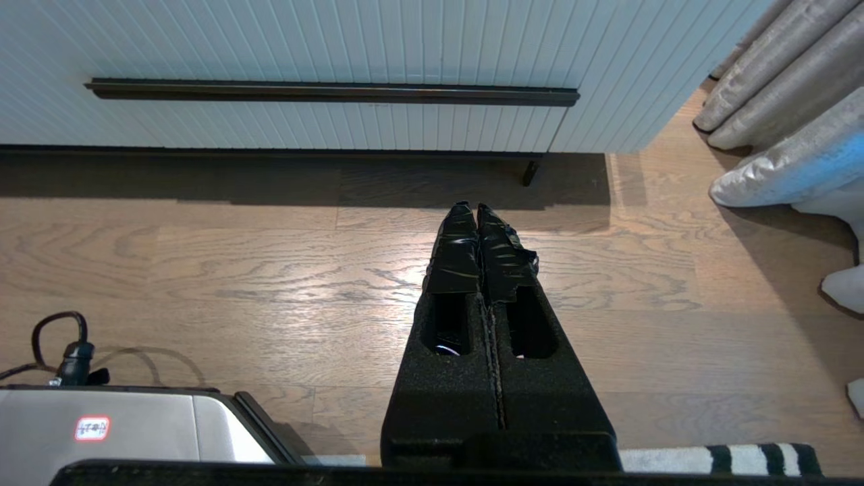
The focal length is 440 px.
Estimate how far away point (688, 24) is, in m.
0.435
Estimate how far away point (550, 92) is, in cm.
52.1
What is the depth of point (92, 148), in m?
0.713
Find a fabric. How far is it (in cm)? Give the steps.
Position in the image: (775, 44)
Edges: (756, 39), (783, 69)
Size in pixels = √((783 - 756)² + (69 - 39)²) = 40 px
Actual size ≈ 6.5 cm
Distance from the camera = focal length × actual size / size in pixels = 440 × 6.5 / 40 = 71.5 cm
